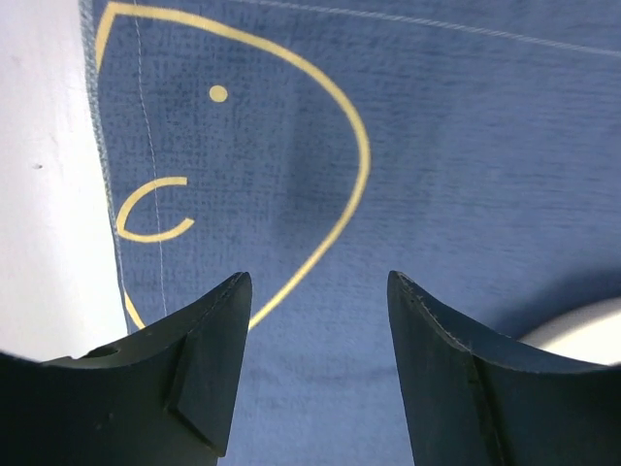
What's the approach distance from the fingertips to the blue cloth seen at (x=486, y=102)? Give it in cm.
6.0

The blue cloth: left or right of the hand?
right

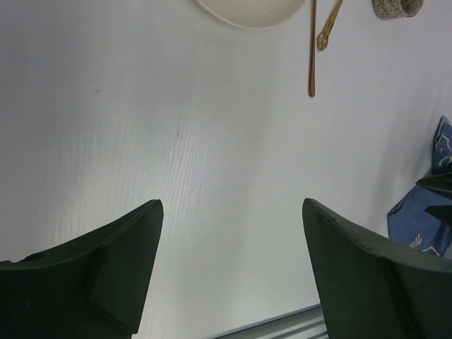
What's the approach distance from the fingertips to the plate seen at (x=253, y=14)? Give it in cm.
24.5

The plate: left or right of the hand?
right

